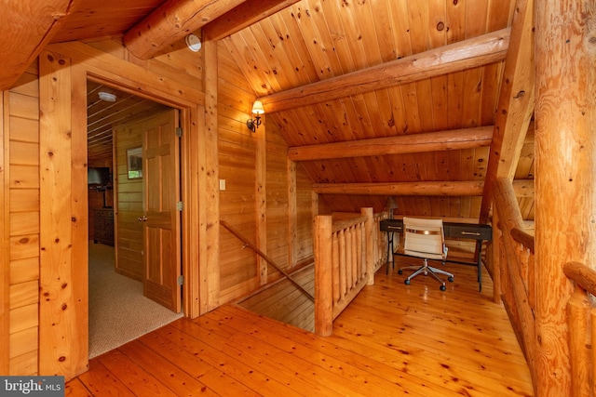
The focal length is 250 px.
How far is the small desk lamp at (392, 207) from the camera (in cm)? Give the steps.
Edges: (392, 197), (390, 218)
True size ~ 36.8 cm
Apparent size = sqrt((392 - 390)**2 + (218 - 197)**2) = 21 px
Depth = focal length * true size / apparent size = 250 * 36.8 / 21 = 438.1 cm
